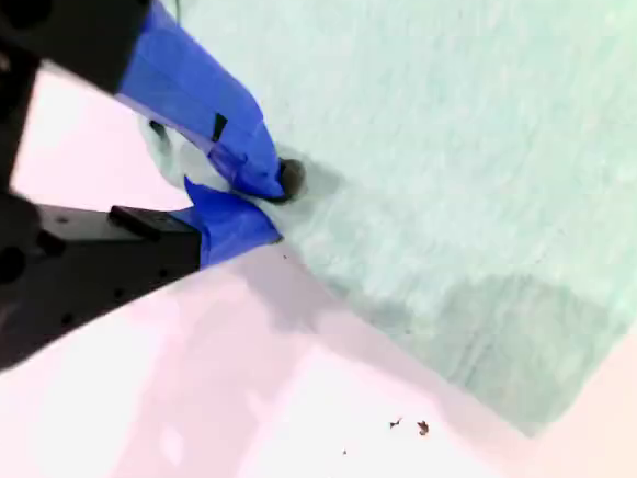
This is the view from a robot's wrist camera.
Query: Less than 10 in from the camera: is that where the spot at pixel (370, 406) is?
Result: yes
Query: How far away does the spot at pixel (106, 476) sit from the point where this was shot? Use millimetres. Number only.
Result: 195
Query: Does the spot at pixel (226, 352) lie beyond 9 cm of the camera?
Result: yes
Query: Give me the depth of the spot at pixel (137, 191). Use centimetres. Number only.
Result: 20.4
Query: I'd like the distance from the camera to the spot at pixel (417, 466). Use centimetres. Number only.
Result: 13.4
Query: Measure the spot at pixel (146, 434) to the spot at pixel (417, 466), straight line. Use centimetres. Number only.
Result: 10.7
